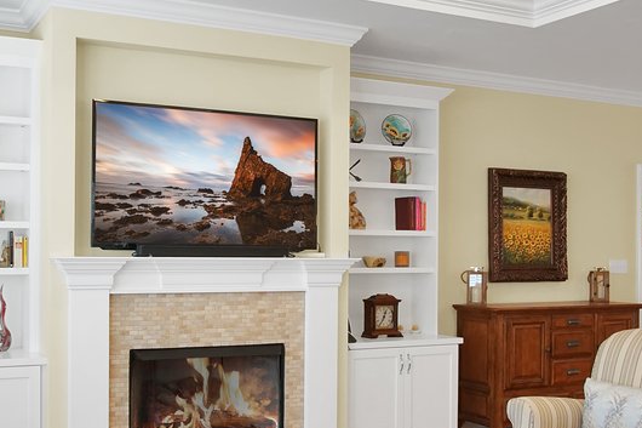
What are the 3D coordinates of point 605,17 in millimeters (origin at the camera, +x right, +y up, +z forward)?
(1576, 1087, 4927)

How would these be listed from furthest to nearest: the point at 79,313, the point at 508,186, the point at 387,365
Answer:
the point at 508,186 → the point at 387,365 → the point at 79,313

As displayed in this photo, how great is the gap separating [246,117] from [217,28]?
51 cm

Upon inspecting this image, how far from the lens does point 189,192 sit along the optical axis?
4.75 m

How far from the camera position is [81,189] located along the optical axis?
4.58 metres

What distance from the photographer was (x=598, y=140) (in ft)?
23.3

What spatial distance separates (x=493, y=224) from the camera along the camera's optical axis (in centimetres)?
648

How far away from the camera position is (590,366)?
6.33m

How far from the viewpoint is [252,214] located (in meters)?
4.91

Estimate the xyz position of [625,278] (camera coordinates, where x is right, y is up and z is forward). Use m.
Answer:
(2.49, -0.53, 7.18)

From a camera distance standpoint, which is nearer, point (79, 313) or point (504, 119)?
point (79, 313)

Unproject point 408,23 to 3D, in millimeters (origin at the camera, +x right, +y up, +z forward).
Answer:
(498, 1084, 5037)

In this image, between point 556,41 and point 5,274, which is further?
point 556,41

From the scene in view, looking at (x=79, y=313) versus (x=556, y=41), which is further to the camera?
(x=556, y=41)

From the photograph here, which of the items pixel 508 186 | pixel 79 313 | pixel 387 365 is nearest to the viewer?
pixel 79 313

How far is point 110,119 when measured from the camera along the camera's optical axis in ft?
14.9

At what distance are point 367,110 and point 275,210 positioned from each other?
1302mm

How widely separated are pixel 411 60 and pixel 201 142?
189 cm

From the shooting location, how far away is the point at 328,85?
519 cm

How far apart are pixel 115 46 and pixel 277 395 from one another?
214 cm

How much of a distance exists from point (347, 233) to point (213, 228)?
814 millimetres

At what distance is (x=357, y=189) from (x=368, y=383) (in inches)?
51.8

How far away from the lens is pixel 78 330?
4355 mm
